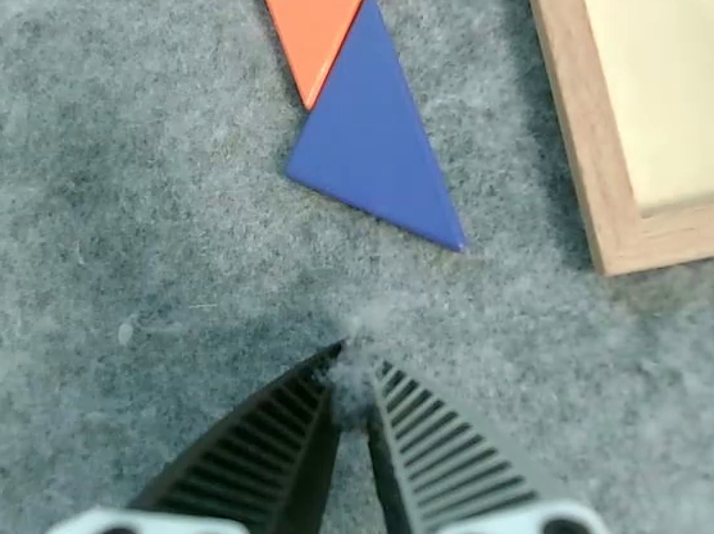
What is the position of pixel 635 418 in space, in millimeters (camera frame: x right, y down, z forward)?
(61, 33, 125)

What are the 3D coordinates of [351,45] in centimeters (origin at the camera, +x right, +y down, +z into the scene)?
(-0.1, -5.3, 14.0)

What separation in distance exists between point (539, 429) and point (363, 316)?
0.048 m

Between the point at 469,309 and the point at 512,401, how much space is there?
0.90 inches

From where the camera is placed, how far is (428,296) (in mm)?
139

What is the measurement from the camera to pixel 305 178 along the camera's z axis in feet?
0.460

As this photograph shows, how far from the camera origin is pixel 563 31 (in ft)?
0.446

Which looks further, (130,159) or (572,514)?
(130,159)

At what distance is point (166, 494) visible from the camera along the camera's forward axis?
0.083m

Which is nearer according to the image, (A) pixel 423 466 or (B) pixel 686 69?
(A) pixel 423 466

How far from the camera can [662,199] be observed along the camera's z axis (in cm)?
12.8

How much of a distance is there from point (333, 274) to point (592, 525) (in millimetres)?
87

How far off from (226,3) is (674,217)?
12.8cm

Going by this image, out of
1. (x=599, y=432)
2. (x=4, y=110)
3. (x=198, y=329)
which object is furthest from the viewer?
(x=4, y=110)

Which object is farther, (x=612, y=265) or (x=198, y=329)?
(x=198, y=329)

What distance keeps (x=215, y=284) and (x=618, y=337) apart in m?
0.098

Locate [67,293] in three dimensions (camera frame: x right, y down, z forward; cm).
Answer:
(-8.0, 0.7, 16.2)

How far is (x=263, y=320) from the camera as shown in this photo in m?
0.147

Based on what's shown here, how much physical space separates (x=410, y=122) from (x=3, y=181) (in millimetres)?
121

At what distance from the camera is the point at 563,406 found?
12.9cm

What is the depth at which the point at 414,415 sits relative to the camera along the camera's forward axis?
99mm

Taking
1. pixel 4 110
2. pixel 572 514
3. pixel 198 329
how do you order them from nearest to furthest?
pixel 572 514, pixel 198 329, pixel 4 110

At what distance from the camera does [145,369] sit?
0.503 feet
